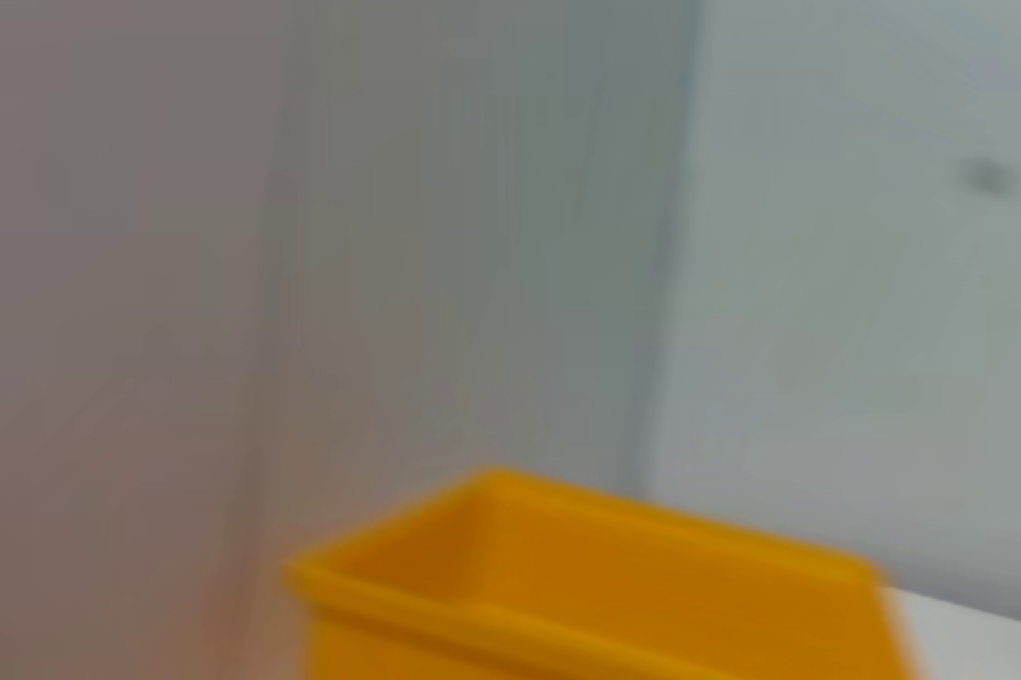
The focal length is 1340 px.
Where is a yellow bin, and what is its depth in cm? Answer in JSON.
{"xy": [524, 601], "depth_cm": 58.8}
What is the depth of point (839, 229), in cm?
85.5
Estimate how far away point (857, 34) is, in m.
0.841
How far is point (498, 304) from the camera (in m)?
0.682
